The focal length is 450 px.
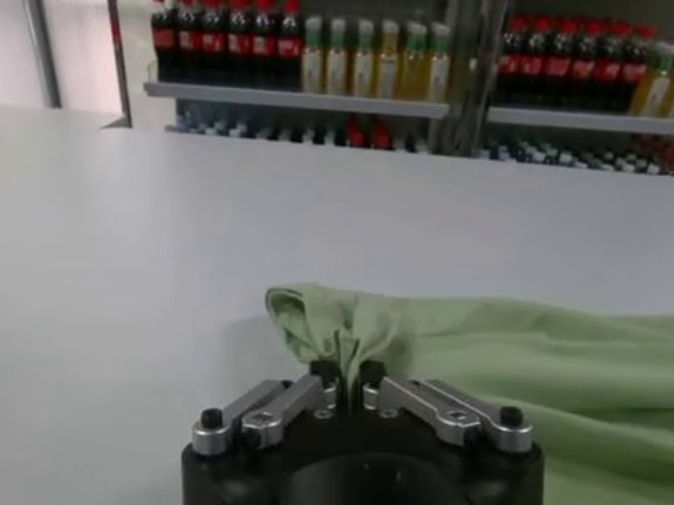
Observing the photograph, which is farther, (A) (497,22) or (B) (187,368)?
(A) (497,22)

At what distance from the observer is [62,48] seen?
1.710 metres

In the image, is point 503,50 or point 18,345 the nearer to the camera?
point 18,345

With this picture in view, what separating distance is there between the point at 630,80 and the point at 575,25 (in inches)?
8.55

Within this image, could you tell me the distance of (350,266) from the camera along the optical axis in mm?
330

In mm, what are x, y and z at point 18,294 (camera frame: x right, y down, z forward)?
(-193, 25, 265)

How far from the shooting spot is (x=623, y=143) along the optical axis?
1525 mm

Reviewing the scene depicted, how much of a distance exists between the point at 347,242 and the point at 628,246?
0.254 meters

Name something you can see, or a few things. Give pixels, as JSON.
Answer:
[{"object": "shirt", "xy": [353, 330]}]

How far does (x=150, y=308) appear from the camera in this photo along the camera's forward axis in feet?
0.876

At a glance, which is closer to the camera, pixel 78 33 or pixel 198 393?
pixel 198 393

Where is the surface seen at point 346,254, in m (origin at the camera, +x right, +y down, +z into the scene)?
(0.007, 0.002, 0.345)

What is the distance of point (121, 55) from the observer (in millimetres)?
1118

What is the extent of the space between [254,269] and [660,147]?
1615mm

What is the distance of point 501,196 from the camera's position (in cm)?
47.4

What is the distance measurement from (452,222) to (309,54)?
38.44 inches

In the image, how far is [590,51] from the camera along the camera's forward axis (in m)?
1.243

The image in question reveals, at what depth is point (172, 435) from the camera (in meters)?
0.193
